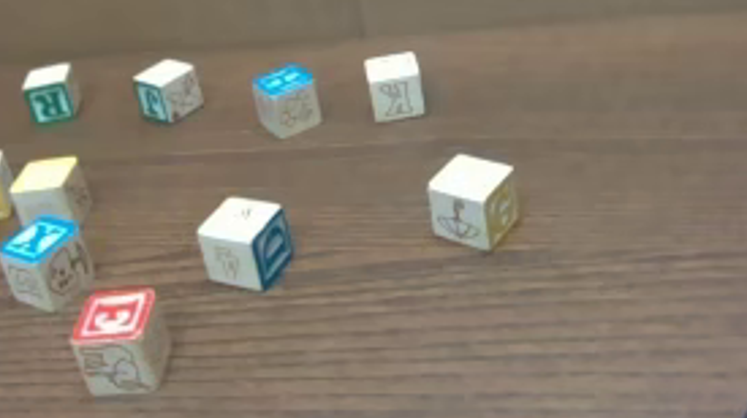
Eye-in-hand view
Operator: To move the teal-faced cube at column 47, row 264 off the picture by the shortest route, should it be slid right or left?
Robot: left
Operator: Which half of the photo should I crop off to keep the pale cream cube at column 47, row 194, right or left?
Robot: right
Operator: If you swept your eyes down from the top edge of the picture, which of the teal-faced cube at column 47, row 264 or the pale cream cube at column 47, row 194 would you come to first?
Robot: the pale cream cube
